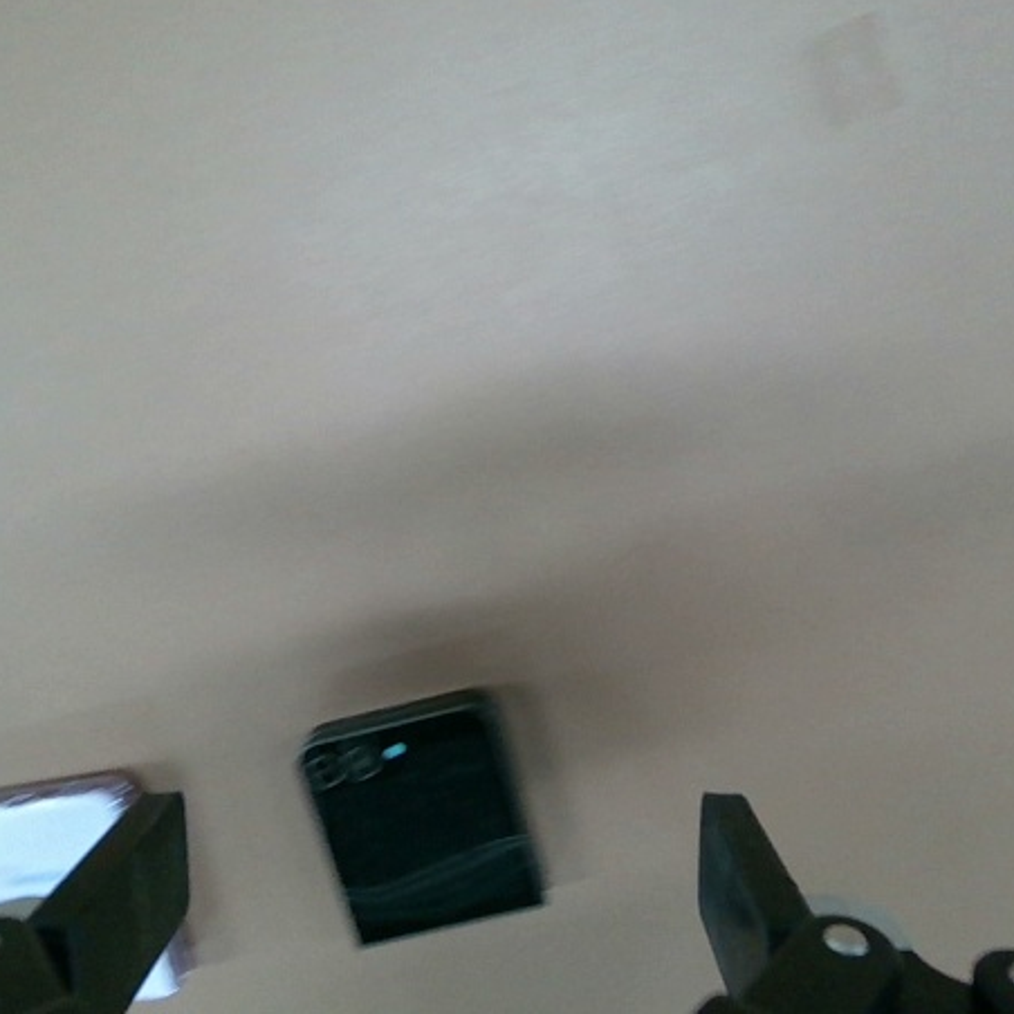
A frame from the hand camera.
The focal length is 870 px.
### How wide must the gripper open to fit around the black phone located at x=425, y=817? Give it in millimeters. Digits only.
69

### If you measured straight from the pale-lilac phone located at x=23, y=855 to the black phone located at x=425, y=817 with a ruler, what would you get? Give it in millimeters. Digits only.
144

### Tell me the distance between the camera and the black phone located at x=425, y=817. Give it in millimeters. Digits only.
302

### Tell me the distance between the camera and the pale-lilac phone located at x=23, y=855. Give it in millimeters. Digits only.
306

